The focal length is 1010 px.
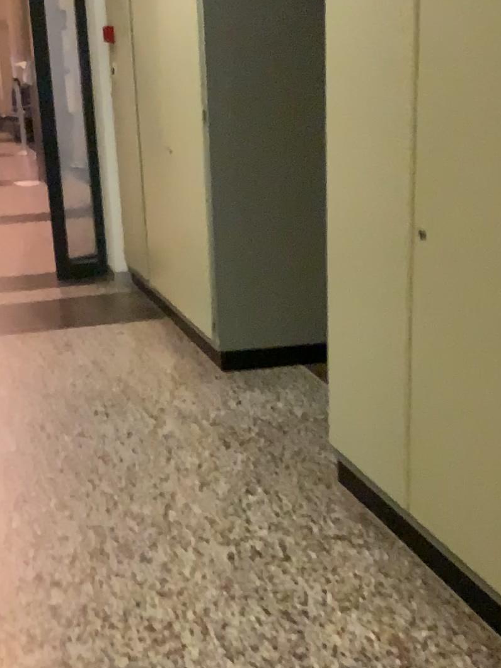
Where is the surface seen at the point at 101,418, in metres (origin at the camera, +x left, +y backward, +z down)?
(0.60, -4.10, 0.34)

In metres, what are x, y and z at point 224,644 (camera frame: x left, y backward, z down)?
(0.07, -2.52, 0.78)

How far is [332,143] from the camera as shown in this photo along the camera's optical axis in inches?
118

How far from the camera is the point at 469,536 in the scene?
252 cm

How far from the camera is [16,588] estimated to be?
2.83 metres

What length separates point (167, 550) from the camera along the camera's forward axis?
3.02 meters

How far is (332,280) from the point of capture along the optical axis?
316cm

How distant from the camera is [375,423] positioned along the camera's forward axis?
3.02 metres

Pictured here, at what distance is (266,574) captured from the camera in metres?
2.86

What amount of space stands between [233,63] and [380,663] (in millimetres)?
2737

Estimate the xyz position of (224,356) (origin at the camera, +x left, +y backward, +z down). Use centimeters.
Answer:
(12, -463, 10)

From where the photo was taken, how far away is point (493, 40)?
216 centimetres

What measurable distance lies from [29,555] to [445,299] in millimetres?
1458

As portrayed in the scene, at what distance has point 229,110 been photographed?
4356 millimetres
